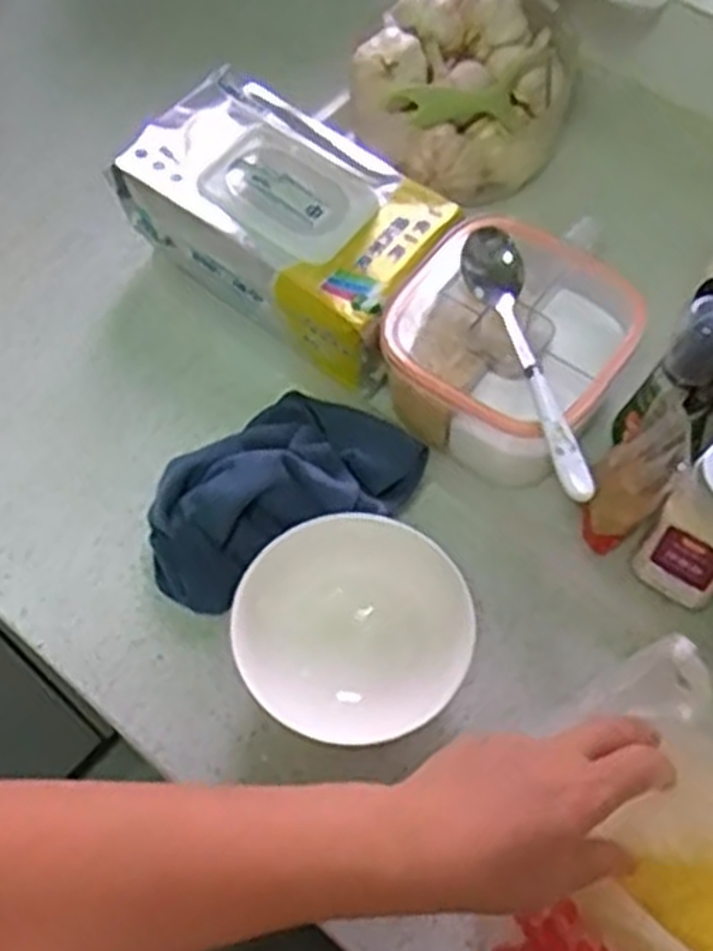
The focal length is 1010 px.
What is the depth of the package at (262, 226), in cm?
69.5
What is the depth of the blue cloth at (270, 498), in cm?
61.9
